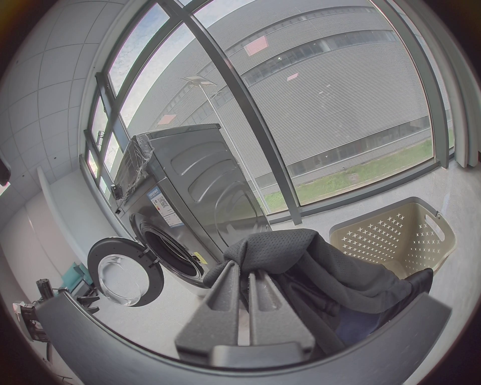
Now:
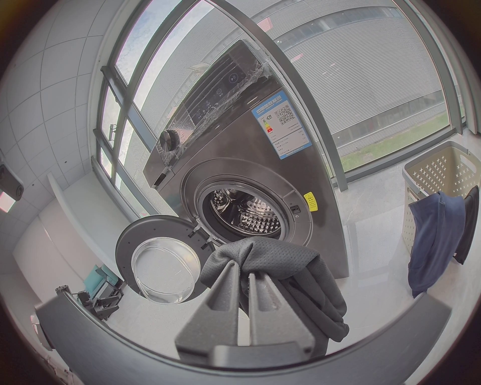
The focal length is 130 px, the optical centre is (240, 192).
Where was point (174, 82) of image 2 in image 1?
[153, 105]
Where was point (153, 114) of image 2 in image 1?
[135, 131]
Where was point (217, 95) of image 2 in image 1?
[128, 179]
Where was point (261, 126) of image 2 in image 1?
[154, 205]
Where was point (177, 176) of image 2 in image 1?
[126, 214]
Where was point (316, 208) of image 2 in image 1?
[205, 262]
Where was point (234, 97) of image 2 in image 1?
[135, 184]
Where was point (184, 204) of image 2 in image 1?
[135, 233]
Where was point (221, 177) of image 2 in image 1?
[149, 224]
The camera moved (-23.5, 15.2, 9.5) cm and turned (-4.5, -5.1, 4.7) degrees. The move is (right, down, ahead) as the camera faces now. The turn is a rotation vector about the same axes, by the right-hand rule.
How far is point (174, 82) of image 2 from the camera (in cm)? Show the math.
In image 1: (153, 105)
Lens distortion: too large to triangulate
Depth by eye ≈ 90.8 cm
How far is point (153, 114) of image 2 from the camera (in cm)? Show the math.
In image 1: (135, 131)
Lens distortion: too large to triangulate
Depth by eye ≈ 119.4 cm
